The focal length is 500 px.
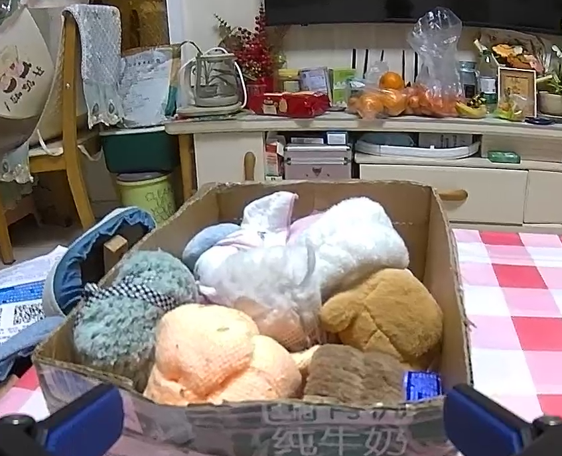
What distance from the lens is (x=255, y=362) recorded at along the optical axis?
192mm

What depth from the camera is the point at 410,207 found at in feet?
1.31

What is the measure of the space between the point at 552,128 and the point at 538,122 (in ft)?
0.15

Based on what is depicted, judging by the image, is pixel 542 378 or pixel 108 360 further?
pixel 542 378

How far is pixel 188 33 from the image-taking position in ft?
5.17

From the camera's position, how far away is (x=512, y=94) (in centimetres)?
125.2

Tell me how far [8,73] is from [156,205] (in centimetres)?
63.7

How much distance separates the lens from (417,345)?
0.828 feet

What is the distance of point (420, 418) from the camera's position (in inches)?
6.28

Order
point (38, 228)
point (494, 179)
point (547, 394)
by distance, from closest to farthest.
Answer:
point (547, 394), point (494, 179), point (38, 228)

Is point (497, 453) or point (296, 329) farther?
point (296, 329)

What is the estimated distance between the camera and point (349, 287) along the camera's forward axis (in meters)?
0.27

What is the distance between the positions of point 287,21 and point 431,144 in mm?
580

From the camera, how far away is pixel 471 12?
1.33 meters

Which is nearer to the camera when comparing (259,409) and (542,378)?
(259,409)

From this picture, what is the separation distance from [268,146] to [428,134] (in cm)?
45.7

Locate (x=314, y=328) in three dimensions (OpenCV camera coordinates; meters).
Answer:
(0.017, 0.052, 0.252)

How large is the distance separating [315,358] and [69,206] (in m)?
1.72

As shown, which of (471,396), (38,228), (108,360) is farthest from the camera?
(38,228)

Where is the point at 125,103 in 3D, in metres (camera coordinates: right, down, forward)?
(-0.518, -0.422, 1.572)

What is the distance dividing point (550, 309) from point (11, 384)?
43.7 cm

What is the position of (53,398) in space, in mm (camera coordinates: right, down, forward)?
(-104, 76, 200)

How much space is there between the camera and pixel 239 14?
1.52 metres
